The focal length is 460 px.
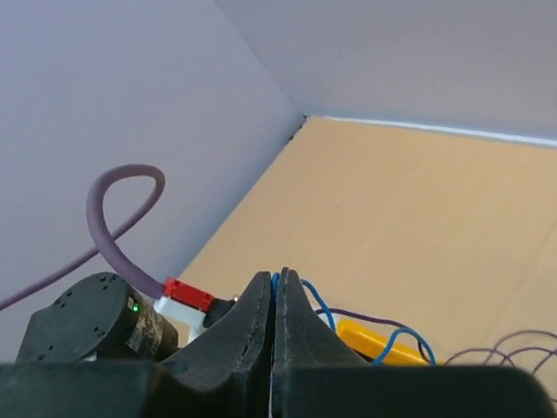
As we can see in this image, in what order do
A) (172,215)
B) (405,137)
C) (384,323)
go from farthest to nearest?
(172,215), (405,137), (384,323)

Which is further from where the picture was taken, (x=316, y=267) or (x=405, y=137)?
(x=405, y=137)

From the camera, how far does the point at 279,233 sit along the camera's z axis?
2.294 feet

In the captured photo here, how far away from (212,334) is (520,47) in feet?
1.559

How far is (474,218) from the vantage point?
51.2 centimetres

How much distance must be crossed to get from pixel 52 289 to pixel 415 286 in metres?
0.566

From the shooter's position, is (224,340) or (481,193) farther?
(481,193)

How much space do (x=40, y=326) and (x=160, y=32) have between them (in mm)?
597

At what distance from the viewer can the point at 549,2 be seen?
389 millimetres

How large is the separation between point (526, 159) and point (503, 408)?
565 mm

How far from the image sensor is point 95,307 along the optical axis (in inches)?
9.19

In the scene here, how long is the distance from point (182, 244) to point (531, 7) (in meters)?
0.640

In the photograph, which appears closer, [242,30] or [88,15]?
[88,15]

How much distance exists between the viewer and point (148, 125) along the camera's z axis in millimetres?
752

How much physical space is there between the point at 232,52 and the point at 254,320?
0.764 metres

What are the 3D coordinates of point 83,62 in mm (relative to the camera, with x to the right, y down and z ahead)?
(-286, -214, 680)

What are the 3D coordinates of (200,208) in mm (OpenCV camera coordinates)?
(-143, -1, 839)

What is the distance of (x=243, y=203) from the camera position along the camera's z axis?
0.814 metres

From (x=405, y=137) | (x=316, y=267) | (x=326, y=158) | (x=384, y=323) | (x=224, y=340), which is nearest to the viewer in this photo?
(x=224, y=340)

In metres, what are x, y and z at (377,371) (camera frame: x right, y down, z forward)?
(0.007, 0.012, 0.033)

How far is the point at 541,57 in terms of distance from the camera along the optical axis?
17.30 inches

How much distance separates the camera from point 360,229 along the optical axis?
60.7cm

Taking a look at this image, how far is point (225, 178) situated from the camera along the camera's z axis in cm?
85.0
